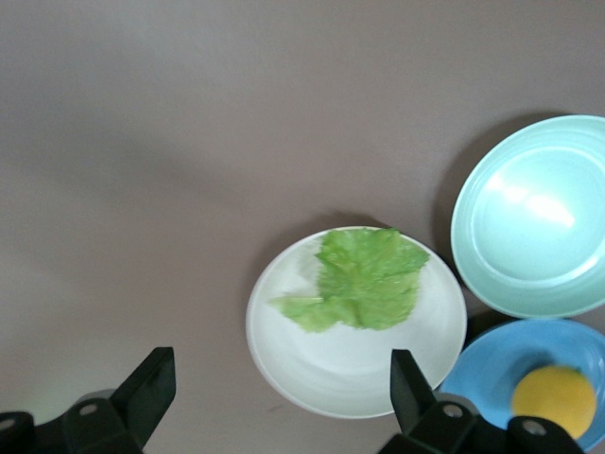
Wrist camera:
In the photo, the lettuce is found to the right of the gripper.
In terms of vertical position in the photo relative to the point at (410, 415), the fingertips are further up.
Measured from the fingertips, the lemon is 13.4 inches away.
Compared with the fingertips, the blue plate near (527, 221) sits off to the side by 9.1 inches right.
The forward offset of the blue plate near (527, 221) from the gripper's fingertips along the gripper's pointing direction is 8.0 inches.
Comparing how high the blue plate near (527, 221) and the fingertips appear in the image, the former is higher.
